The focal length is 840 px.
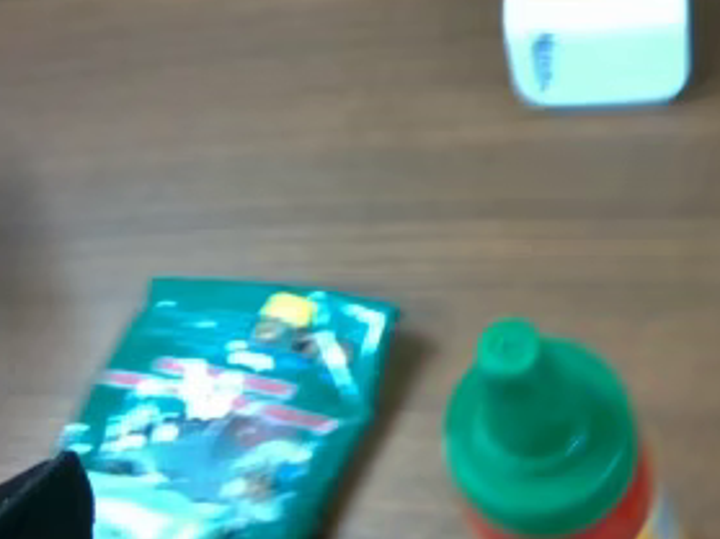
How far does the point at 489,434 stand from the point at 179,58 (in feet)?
1.526

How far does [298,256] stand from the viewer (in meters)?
0.437

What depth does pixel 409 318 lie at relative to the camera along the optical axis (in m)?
0.392

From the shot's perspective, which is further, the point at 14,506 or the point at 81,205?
the point at 81,205

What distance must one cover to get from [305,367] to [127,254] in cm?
15.9

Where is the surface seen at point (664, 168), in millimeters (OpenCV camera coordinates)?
(149, -49, 391)

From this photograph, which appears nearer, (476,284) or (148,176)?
(476,284)

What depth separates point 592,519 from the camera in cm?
17.9

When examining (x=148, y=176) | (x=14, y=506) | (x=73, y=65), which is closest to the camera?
(x=14, y=506)

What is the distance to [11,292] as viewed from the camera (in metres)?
0.491

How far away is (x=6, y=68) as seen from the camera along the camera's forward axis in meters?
0.636

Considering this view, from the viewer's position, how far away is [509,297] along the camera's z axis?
380 mm

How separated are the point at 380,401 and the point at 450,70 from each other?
0.687 ft

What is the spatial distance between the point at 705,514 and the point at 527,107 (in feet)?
0.769

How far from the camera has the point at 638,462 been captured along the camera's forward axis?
0.599 feet

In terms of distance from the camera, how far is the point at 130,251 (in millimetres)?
480

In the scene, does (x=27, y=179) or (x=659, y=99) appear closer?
(x=659, y=99)

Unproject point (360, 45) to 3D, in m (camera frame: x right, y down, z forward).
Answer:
(0.001, -0.141, 0.524)

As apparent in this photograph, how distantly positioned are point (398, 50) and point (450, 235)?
0.155m

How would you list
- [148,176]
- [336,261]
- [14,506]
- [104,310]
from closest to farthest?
1. [14,506]
2. [336,261]
3. [104,310]
4. [148,176]

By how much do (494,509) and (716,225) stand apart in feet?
0.781

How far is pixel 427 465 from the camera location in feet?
1.136

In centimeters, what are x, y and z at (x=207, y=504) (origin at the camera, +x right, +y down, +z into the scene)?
(-5.7, 9.1, 34.8)
